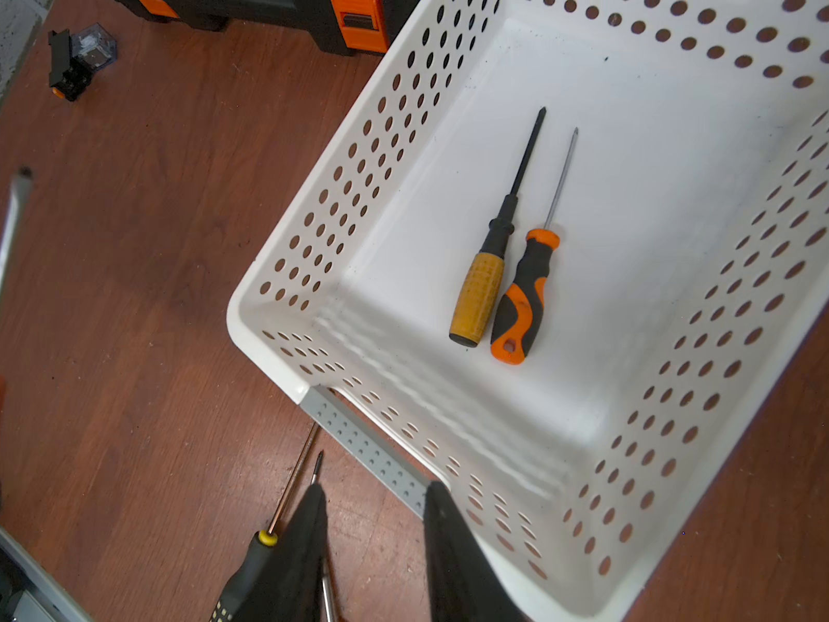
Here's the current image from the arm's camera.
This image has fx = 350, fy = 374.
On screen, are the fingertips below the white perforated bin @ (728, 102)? yes
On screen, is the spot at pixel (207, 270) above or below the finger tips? above
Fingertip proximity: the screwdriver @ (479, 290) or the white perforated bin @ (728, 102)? the screwdriver
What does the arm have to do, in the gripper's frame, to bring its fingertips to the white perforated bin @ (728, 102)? right: 215 mm / up: 94 mm / forward: 174 mm
